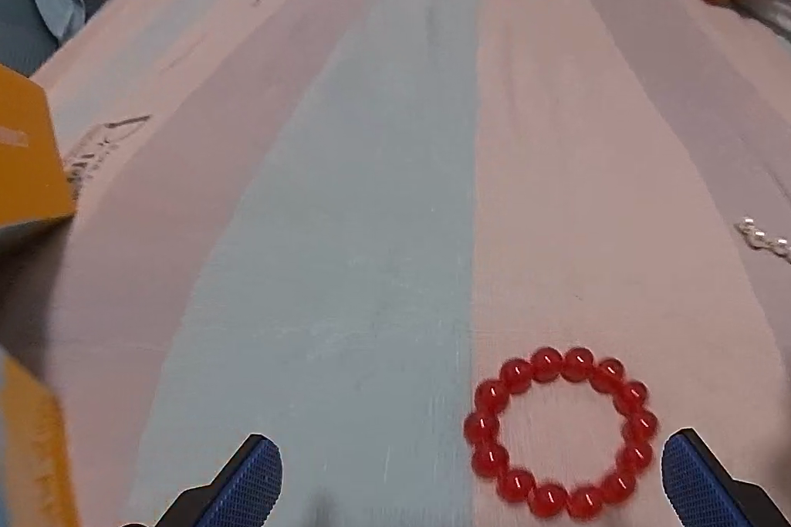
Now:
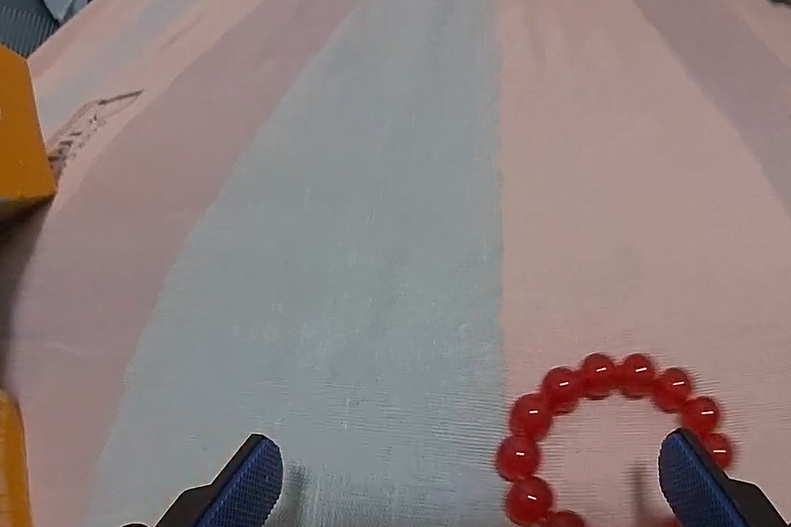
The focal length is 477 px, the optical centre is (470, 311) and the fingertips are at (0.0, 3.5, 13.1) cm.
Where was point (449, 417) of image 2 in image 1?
[429, 408]
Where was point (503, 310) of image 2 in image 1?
[472, 312]
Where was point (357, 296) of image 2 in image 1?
[354, 305]
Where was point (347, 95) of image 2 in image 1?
[343, 122]
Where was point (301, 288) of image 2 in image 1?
[307, 297]
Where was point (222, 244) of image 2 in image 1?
[238, 260]
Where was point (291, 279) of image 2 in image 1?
[298, 290]
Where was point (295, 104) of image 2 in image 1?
[296, 131]
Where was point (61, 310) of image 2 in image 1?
[93, 319]
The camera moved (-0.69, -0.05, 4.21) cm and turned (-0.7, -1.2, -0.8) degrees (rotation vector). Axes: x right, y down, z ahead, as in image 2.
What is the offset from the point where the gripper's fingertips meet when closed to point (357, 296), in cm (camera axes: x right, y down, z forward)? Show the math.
In image 1: (354, 305)
Lens distortion: small
With the camera's turn undone = (354, 305) rotated by (0.7, 1.2, 0.8) degrees = (365, 298)
Shift in x = 365 - 357 = 8 px, too small to triangulate
Depth by eye ≈ 17.4 cm
Right of the camera = (x - centre x) · depth / focal length = (357 - 470) · 17.4 / 477 = -4.1 cm
Down from the camera = (y - centre y) · depth / focal length = (296 - 311) · 17.4 / 477 = -0.5 cm
From the fingertips = (right, down, depth) - fingertips = (-4.1, -0.5, 17.4) - (0.0, 3.5, 13.1) = (-4.1, -4.0, 4.3) cm
If I closed now, would that point be between the fingertips? no
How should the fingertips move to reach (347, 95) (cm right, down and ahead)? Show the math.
In image 1: (343, 122)
Lens distortion: too large to triangulate
Depth by eye ≈ 27.4 cm
Right of the camera ≈ -7.8 cm
Down from the camera ≈ -13.8 cm
From the fingertips = (right, down, depth) - fingertips = (-7.8, -13.8, 27.4) - (0.0, 3.5, 13.1) = (-7.8, -17.3, 14.3) cm
If I closed now, would that point be between the fingertips? no
